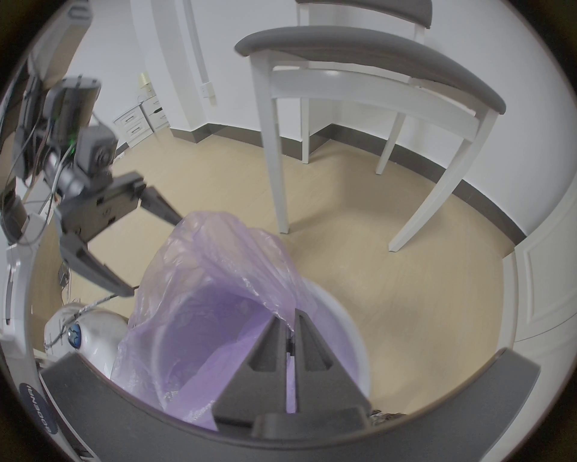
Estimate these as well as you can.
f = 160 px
(1) is point (349, 306) further away than 240 mm from cam
Return JSON.
Solution: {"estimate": true}
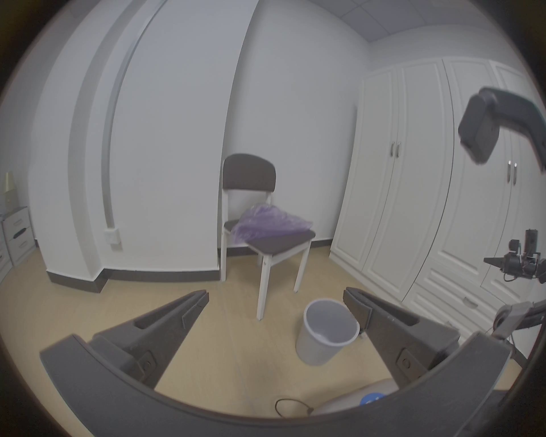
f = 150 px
(2) is point (388, 211) further away than 460 mm from cam
Return JSON.
Solution: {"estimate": true}
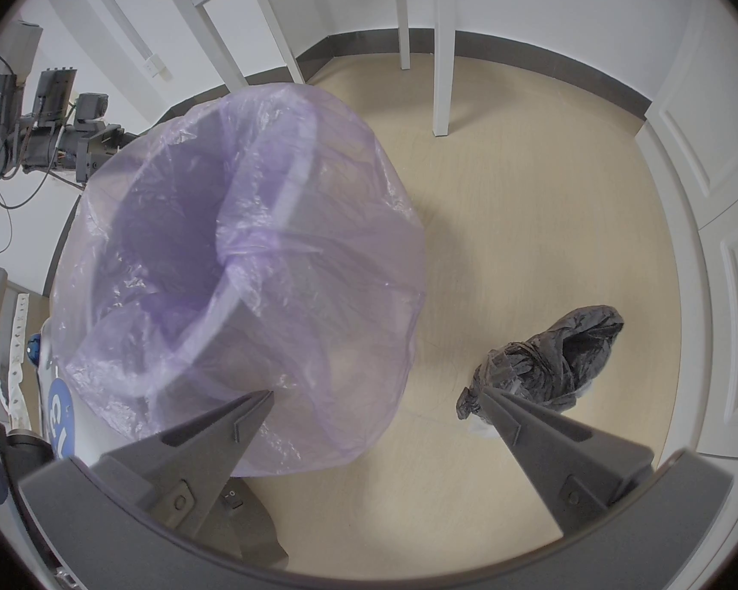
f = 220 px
(3) is point (486, 427) further away than 100 mm from cam
Return JSON.
Solution: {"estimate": true}
